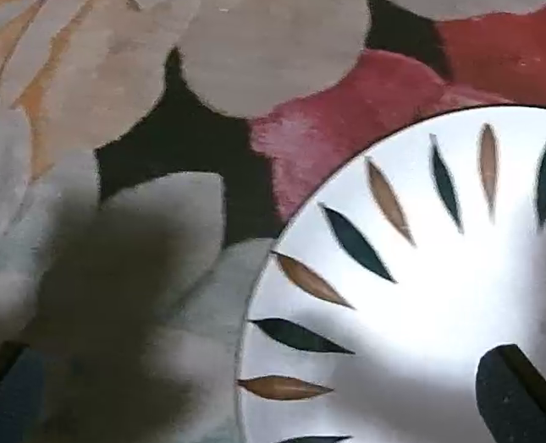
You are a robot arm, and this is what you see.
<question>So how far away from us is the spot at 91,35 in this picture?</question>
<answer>approx. 311 mm</answer>
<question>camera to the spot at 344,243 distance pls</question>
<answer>approx. 205 mm</answer>
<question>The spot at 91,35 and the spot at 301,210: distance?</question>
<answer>approx. 209 mm</answer>
